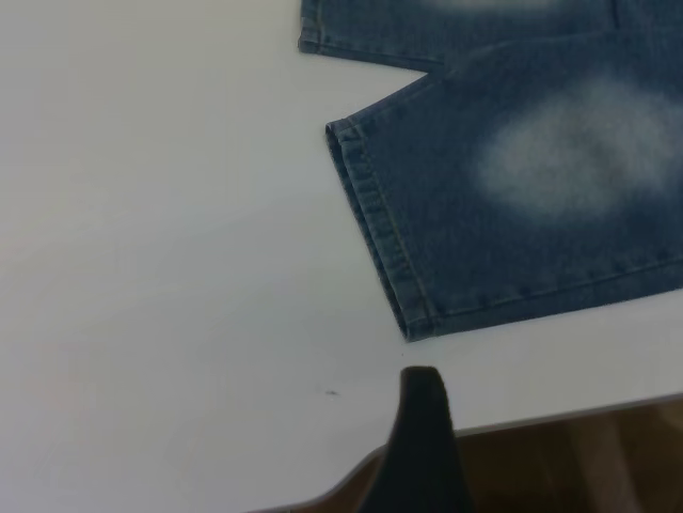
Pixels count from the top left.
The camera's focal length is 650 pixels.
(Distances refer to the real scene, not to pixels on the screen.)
Euclidean the spot at (42, 340)–the spot at (582, 342)	0.340 metres.
depth at the spot at (487, 420)	0.381 metres.
viewer distance to the spot at (497, 417)	0.381 metres.
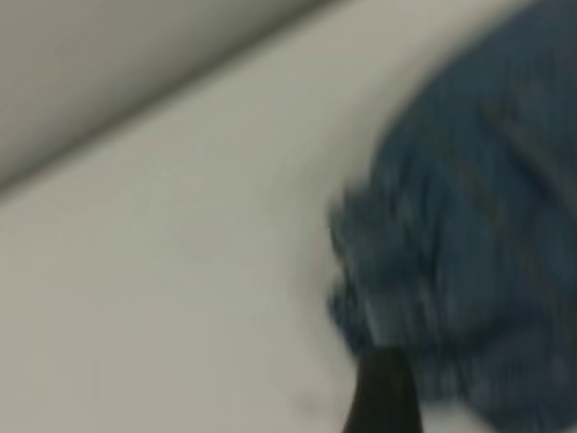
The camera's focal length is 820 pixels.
Euclidean the spot at (103, 274)–the spot at (100, 316)	0.028 metres.
depth at the spot at (433, 19)	0.553 metres.
viewer distance to the spot at (103, 274)	0.561 metres.
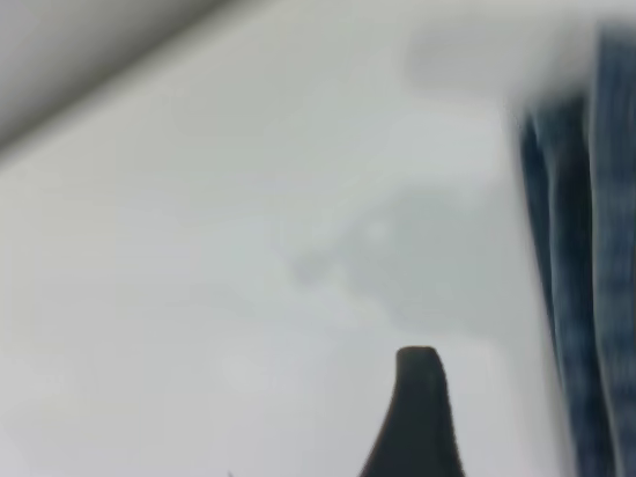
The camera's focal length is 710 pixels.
Euclidean the spot at (263, 441)–the spot at (427, 456)	0.200 metres.
depth at the spot at (209, 468)	0.287 metres.
viewer distance to the spot at (263, 441)	0.280 metres.
